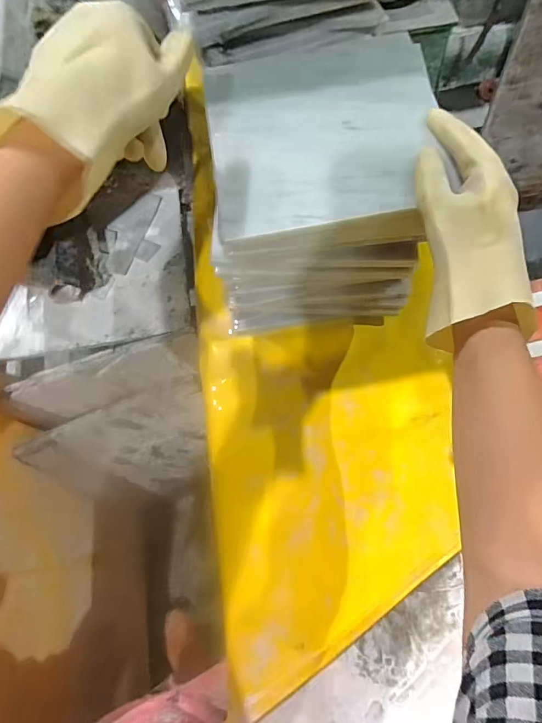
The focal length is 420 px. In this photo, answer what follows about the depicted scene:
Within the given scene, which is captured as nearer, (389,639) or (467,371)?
(467,371)

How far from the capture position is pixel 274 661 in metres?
0.394

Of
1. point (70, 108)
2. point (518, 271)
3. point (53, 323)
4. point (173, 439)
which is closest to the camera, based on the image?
point (70, 108)

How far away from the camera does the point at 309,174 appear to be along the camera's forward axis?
348mm

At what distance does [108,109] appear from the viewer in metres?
0.232

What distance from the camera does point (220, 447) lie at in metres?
0.463

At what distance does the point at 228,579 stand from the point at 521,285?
36.5 centimetres

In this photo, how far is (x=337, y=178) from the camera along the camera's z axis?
344 mm

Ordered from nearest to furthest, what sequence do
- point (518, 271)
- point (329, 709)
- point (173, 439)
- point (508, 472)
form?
point (508, 472), point (518, 271), point (329, 709), point (173, 439)

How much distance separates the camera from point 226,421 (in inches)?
18.68

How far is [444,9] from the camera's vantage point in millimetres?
708

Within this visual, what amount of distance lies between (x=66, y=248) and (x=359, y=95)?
0.423 m

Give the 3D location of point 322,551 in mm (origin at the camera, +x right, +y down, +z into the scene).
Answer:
(52, 194, 427)

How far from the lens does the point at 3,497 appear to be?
0.640 metres

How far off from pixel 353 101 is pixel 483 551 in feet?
1.229

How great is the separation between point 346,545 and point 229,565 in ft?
0.396

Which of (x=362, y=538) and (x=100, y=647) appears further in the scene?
(x=100, y=647)

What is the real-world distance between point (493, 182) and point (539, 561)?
24.2 cm

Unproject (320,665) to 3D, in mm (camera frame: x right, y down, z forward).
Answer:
(46, 284, 392)

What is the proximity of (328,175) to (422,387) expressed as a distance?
24.6 cm

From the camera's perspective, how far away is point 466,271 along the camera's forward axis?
0.923 feet

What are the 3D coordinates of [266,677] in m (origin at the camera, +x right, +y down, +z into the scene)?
(-0.004, 0.293, 0.388)

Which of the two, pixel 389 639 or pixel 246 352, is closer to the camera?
pixel 389 639
